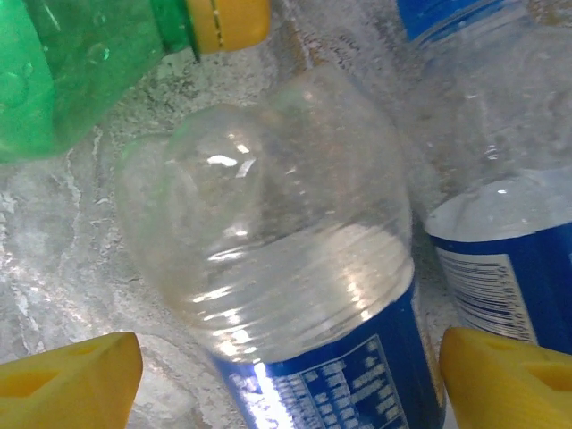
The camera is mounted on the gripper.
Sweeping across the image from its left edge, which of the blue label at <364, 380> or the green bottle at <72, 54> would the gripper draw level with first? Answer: the green bottle
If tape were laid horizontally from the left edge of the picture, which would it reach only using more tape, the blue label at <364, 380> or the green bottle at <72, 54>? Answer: the blue label
